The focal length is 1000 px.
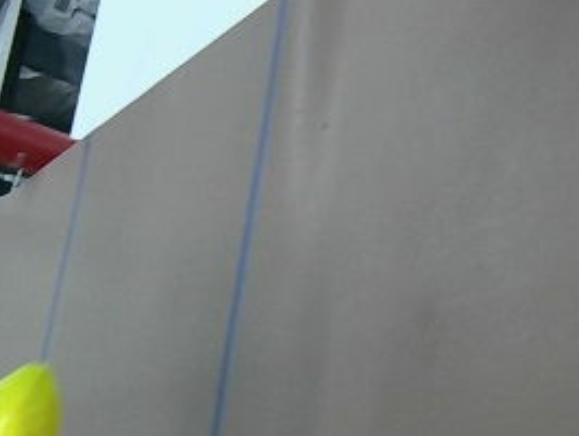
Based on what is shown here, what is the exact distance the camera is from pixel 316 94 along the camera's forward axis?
2.446 ft

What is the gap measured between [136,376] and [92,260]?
0.678ft

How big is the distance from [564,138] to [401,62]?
0.17 m

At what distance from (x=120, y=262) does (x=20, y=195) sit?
417 mm

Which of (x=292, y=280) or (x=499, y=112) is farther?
(x=292, y=280)

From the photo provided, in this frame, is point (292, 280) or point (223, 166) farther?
point (223, 166)

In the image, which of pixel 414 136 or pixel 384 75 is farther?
pixel 384 75

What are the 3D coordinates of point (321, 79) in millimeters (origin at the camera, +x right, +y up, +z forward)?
(23, 99, 747)

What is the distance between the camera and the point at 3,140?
4.427ft

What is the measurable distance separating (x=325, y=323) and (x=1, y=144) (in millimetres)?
829

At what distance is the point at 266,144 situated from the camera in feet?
2.59

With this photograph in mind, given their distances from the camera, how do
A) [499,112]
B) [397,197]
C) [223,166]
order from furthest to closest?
1. [223,166]
2. [397,197]
3. [499,112]

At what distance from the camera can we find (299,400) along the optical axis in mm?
640

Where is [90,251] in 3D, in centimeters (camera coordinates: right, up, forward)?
(-20.7, -3.6, 105.1)

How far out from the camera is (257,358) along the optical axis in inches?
27.60

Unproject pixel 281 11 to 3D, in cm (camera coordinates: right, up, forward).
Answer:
(-0.6, 16.4, 83.3)

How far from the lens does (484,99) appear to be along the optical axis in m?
0.58

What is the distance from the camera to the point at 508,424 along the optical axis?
482mm

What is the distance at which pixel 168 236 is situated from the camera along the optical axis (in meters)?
0.90

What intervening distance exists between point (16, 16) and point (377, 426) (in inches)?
75.47

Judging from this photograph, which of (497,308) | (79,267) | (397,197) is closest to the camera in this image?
(497,308)

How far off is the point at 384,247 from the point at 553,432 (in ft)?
0.62

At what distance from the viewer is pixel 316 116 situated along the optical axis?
2.416 feet
